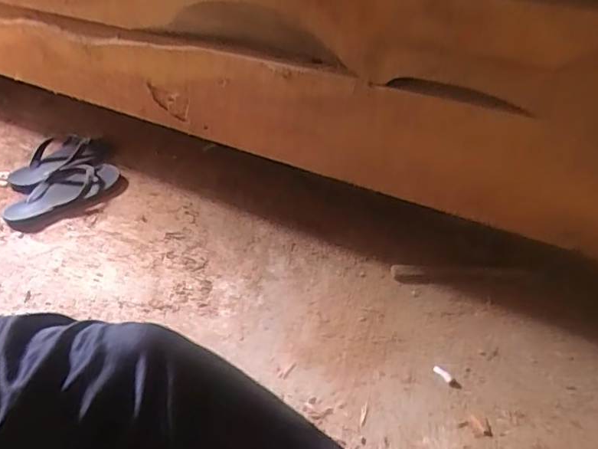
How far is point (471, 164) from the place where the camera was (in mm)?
818

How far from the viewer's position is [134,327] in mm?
373

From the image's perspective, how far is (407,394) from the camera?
0.690 m

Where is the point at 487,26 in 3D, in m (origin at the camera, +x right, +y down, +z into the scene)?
(0.235, -0.247, 0.674)

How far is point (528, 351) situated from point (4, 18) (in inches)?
48.35

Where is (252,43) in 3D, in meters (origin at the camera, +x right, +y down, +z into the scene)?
(-0.083, -0.321, 0.934)

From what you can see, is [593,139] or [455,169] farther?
[455,169]

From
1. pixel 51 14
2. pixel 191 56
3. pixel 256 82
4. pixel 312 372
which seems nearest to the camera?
pixel 312 372

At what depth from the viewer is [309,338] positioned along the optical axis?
76.0 cm

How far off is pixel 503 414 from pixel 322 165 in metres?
0.447

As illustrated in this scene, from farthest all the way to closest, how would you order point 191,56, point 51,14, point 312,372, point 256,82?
point 51,14 → point 191,56 → point 256,82 → point 312,372

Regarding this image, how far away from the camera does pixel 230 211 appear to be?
1026 mm

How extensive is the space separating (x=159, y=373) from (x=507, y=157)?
2.063 feet

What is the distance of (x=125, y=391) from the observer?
33.9cm

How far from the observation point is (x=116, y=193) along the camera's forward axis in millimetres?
1093

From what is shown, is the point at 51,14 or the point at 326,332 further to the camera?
the point at 51,14

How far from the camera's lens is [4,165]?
3.714 feet

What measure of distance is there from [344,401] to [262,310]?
0.199 metres

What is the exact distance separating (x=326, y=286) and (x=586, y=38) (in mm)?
497

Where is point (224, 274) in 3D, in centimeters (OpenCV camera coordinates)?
(-12.4, 8.4, 87.3)

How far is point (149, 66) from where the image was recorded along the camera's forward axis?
38.30 inches

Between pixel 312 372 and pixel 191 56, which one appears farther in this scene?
pixel 191 56

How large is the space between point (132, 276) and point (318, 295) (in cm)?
30.5
